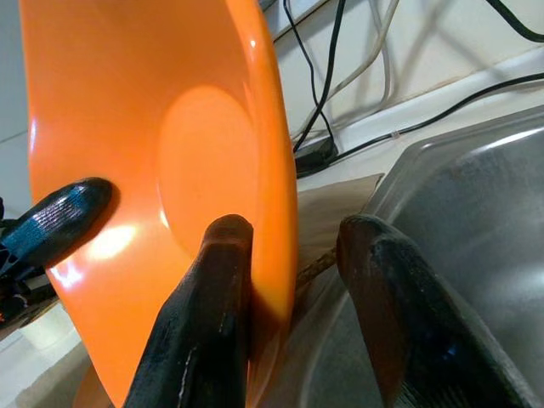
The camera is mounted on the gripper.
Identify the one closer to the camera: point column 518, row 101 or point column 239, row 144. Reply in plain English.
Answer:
In the depth comparison of point column 518, row 101 and point column 239, row 144, the closer one is point column 239, row 144.
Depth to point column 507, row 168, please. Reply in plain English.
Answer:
The camera sees point column 507, row 168 at a depth of 31.1 centimetres.
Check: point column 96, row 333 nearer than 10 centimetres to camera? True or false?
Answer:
False
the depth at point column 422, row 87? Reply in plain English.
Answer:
Point column 422, row 87 sits 43.5 centimetres from the camera.
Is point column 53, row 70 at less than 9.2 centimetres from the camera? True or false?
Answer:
False
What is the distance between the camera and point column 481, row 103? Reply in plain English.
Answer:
Point column 481, row 103 appears at a camera distance of 38.7 centimetres.
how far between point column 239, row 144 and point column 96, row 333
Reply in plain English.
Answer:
distance from point column 239, row 144 to point column 96, row 333 is roughly 14.4 centimetres
